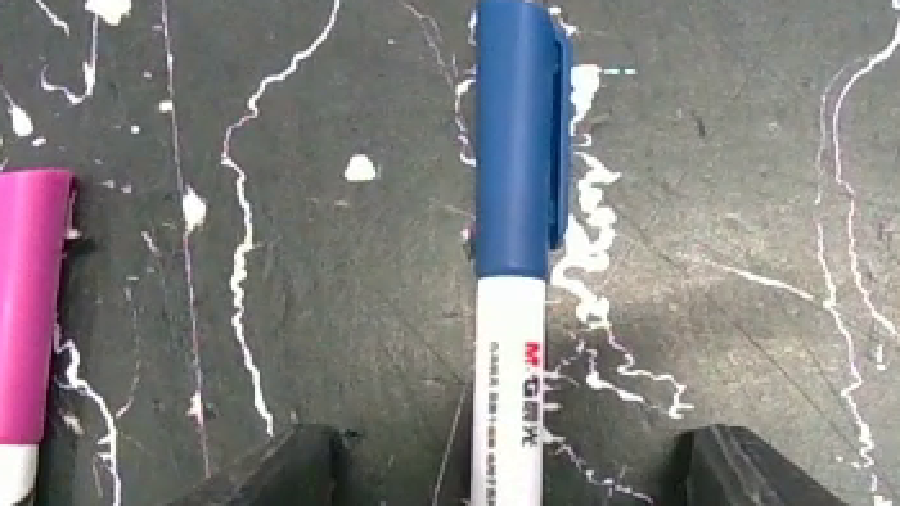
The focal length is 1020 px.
> If I'm looking through this camera, how far away is the pen near (11, 219)? No need to be exact.
15 centimetres.
> how far in front of the tool tip is the blue cap near (525, 57), along the approach
No need to be exact.
4 centimetres.
> Relative to the gripper, how far over to the left or right is the pen near (11, 219)? No need to be exact.
7 centimetres to the left.
